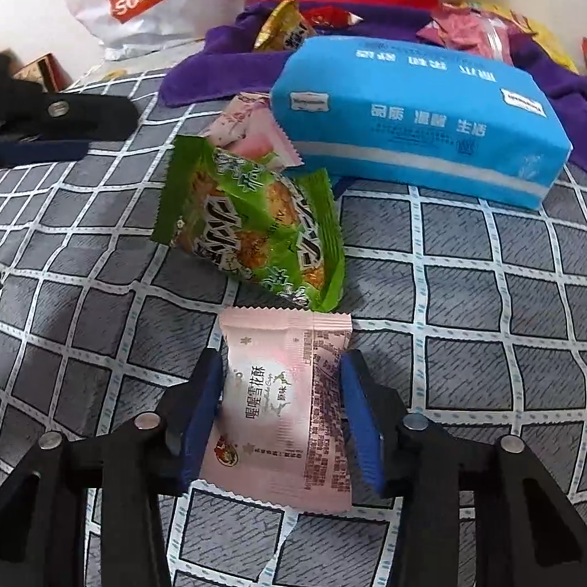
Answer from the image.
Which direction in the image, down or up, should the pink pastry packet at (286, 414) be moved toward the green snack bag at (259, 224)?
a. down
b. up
b
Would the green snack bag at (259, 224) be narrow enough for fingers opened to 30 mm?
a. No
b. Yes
a
